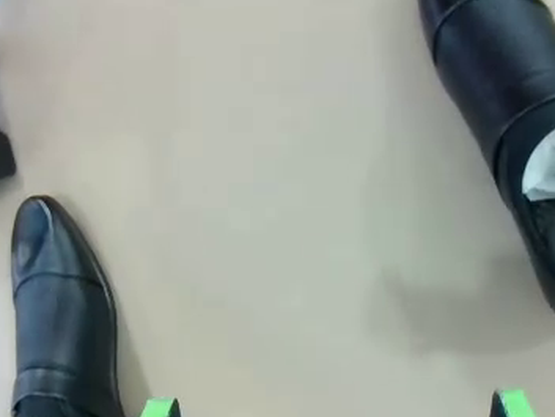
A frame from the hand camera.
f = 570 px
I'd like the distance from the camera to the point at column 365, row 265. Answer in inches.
14.8 in
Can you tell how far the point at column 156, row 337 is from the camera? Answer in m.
0.421 m
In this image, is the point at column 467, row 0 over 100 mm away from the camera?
Yes
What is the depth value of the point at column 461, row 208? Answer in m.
0.360 m
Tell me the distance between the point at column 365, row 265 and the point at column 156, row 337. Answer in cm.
16.9 cm
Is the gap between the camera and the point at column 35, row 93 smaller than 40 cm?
No
